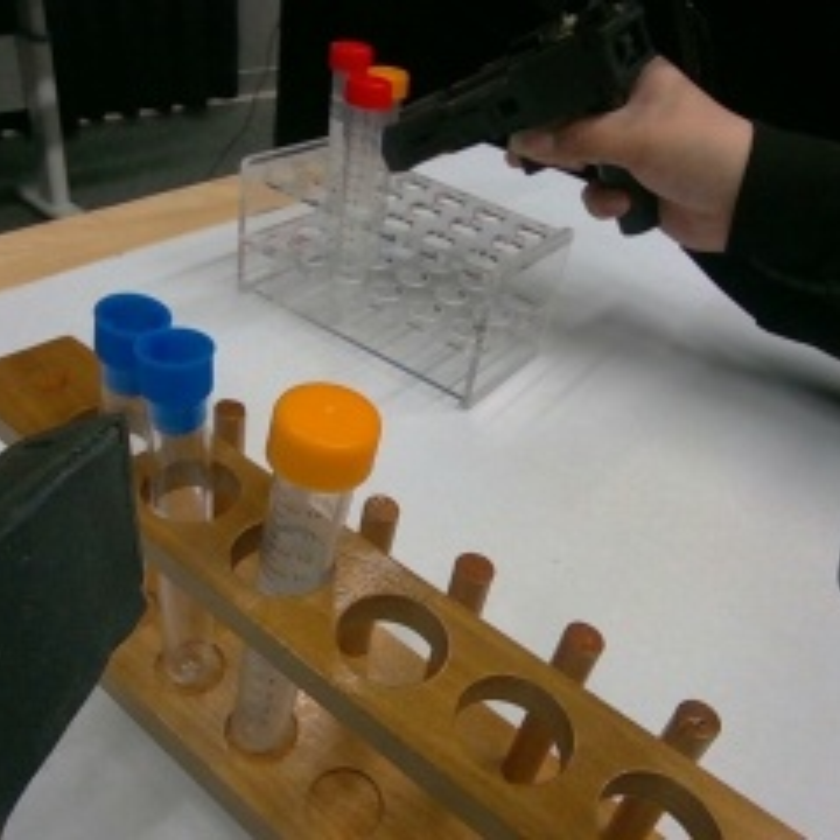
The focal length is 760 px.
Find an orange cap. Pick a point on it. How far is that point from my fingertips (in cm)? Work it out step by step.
Where the fingertips would meet: pixel (484, 471), depth ≈ 11.4 cm
Orange cap: pixel (323, 418), depth ≈ 14.3 cm
Ahead = object depth − fingertip depth = 14.3 − 11.4 = 2.9 cm
Right of the fingertips ≈ -2.8 cm
Down from the fingertips ≈ -0.8 cm
Distance = √(ahead² + right² + down²) = √(2.9² + (-2.8)² + (-0.8)²) = 4.1 cm
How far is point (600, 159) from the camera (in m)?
0.371
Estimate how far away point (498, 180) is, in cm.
63.8
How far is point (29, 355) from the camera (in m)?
0.209
